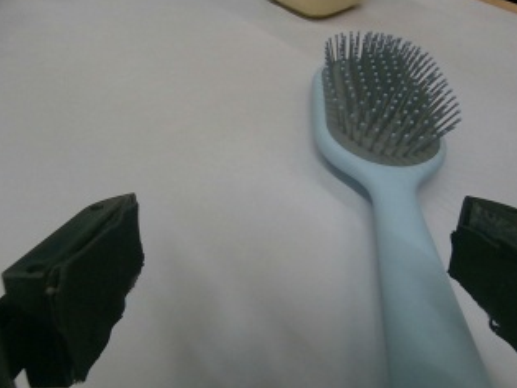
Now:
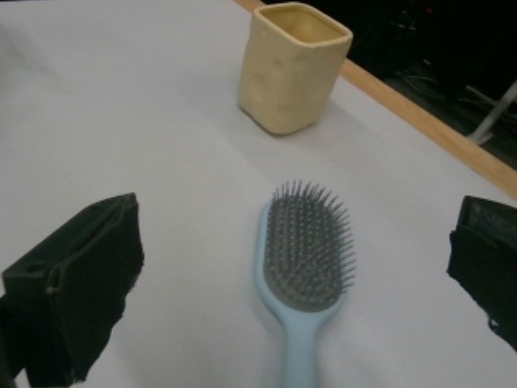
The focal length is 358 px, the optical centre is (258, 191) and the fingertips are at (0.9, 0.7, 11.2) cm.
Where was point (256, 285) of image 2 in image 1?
[319, 146]
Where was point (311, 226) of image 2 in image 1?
[383, 71]
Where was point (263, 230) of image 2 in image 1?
[318, 91]
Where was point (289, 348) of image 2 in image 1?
[380, 211]
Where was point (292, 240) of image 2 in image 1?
[361, 90]
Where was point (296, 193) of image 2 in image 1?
[355, 44]
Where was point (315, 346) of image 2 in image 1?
[419, 203]
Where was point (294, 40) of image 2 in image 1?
out of view
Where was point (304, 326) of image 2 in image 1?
[398, 181]
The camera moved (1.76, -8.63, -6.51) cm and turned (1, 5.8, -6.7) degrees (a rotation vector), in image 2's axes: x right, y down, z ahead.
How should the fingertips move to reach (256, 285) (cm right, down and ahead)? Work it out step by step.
Match in image 1: (319, 146)
Lens distortion: small
Corrected for the turn = (319, 146) rotated by (-1, -5.8, 6.7) degrees = (287, 158)
Shift in y = 158 − 285 = -127 px
Pixels from centre = 158 − 191 = -33 px
Depth = (focal length × move down − pixels from centre × move ahead) / shift = (358 × (-8.63) − (-33) × (-6.51)) / (-127) = (-3089.54 − 214.83) / (-127) = -3304.37 / (-127) = 26.0 cm
Right of the camera = (x − centre x) × depth / focal length = (256 − 258) × 26.0 / 358 = -0.1 cm
Down from the camera = (y − centre y) × depth / focal length = (285 − 191) × 26.0 / 358 = 6.8 cm
From the fingertips = (right, down, depth) − fingertips = (-0.1, 6.8, 26.0) − (0.9, 0.7, 11.2) = (-1.0, 6.1, 14.8) cm
Between the fingers? no
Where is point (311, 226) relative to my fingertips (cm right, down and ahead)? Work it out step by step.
Match in image 1: (383, 71)
Lens distortion: small
Corrected for the turn = (383, 71) rotated by (-1, -5.8, 6.7) degrees = (355, 94)
Shift in y = 94 − 226 = -132 px
Pixels from centre = 94 − 191 = -97 px
Depth = (focal length × move down − pixels from centre × move ahead) / shift = (358 × (-8.63) − (-97) × (-6.51)) / (-132) = (-3089.54 − 631.47) / (-132) = -3721.01 / (-132) = 28.2 cm
Right of the camera = (x − centre x) × depth / focal length = (311 − 258) × 28.2 / 358 = 4.2 cm
Down from the camera = (y − centre y) × depth / focal length = (226 − 191) × 28.2 / 358 = 2.8 cm
From the fingertips = (right, down, depth) − fingertips = (4.2, 2.8, 28.2) − (0.9, 0.7, 11.2) = (3.3, 2.1, 17.0) cm
Between the fingers? no
